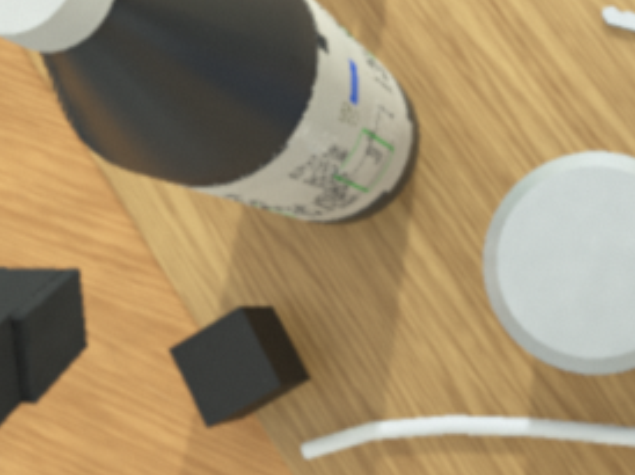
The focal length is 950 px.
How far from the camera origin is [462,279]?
0.361 m

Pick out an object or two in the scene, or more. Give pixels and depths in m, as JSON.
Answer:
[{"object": "cube", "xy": [239, 364], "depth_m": 0.353}, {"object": "can", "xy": [589, 258], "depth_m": 0.217}, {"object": "bottle", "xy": [188, 56], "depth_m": 0.218}]

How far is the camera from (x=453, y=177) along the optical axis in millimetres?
365

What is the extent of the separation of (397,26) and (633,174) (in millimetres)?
181

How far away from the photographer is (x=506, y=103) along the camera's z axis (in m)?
0.361

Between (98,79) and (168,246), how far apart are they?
192 millimetres

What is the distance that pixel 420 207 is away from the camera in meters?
0.369

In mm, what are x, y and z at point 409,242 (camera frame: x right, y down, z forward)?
(36, 2, 369)

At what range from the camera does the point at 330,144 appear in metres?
0.282

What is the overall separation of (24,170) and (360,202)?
6.65 inches

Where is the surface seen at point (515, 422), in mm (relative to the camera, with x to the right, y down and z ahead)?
(73, 68, 345)

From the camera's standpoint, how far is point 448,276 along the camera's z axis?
36.3cm

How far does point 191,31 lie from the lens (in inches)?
8.53

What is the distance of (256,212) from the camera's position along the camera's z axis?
0.391 metres
